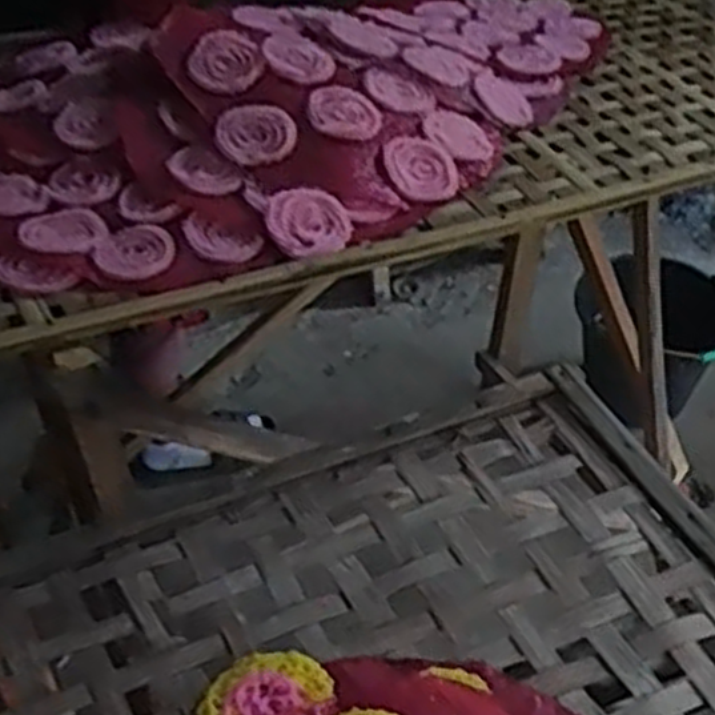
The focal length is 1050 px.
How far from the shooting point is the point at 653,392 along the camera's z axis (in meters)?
1.496

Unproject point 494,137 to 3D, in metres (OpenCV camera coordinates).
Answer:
(0.145, -0.226, 1.119)

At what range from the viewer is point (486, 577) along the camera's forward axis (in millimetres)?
713

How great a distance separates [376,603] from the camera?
0.707m

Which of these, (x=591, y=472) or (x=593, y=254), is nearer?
(x=591, y=472)

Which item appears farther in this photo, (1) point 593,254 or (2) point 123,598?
(1) point 593,254

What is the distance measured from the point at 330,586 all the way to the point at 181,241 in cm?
39.5

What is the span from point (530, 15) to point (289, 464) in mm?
798

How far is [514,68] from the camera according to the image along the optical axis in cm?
121.6

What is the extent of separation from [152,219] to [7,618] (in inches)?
16.43

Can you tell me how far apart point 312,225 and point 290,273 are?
0.064m

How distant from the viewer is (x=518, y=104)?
1.165 meters

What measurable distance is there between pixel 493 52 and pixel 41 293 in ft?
1.893

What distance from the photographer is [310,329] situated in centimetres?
220.8

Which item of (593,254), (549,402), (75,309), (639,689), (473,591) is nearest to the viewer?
(639,689)

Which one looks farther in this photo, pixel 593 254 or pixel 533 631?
pixel 593 254

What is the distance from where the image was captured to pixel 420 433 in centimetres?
81.9

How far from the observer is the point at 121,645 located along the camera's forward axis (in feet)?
2.304

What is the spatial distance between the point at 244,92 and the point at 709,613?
2.228ft

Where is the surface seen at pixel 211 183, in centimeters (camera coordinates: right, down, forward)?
(-13.1, -15.8, 104.2)

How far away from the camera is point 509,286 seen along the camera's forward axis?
1701mm

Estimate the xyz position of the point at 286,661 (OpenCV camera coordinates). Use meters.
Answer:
(-0.045, 0.193, 0.666)

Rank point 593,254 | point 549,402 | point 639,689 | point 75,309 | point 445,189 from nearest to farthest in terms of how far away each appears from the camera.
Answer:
point 639,689 < point 549,402 < point 75,309 < point 445,189 < point 593,254
